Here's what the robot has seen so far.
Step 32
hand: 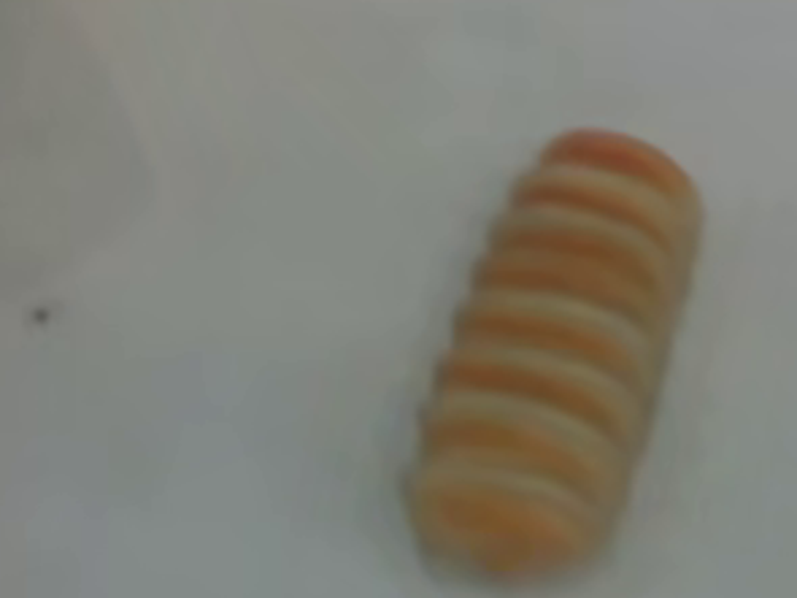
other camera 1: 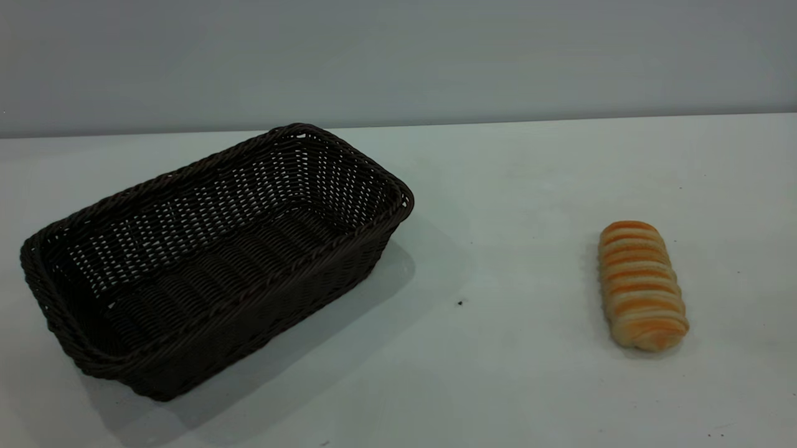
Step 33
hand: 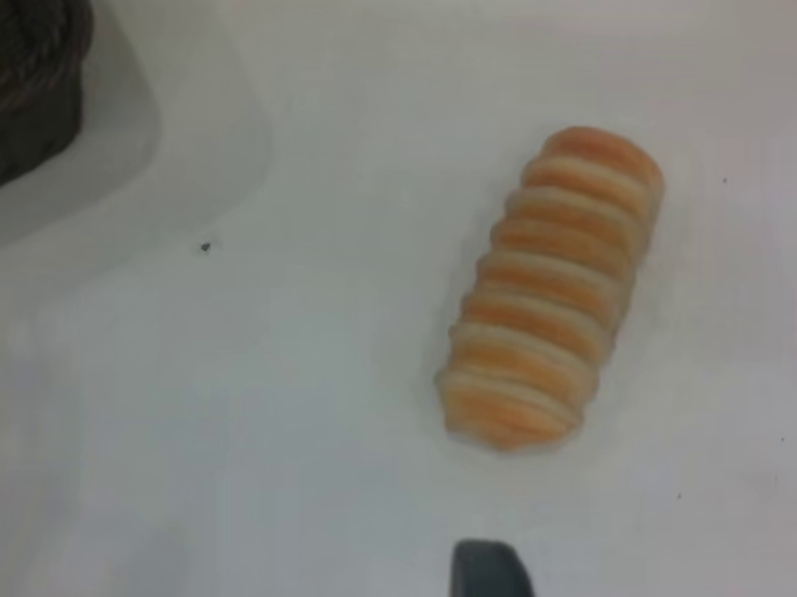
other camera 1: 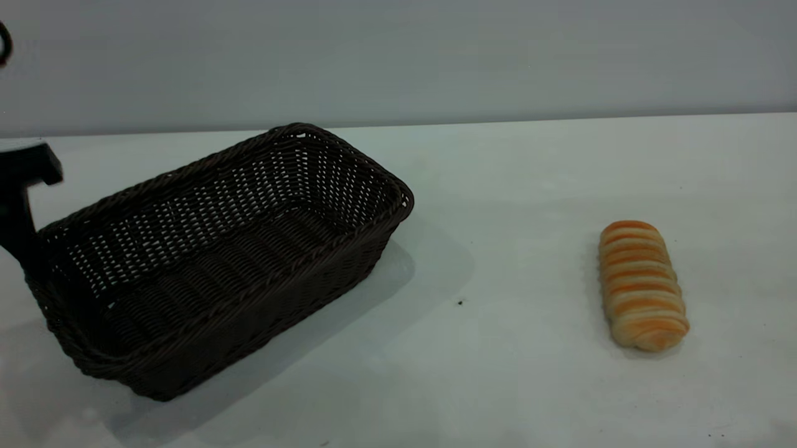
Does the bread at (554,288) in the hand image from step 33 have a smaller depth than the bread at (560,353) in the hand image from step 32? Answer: Yes
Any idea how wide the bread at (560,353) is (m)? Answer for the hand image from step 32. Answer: 0.063
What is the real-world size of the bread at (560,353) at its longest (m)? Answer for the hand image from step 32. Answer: 0.142
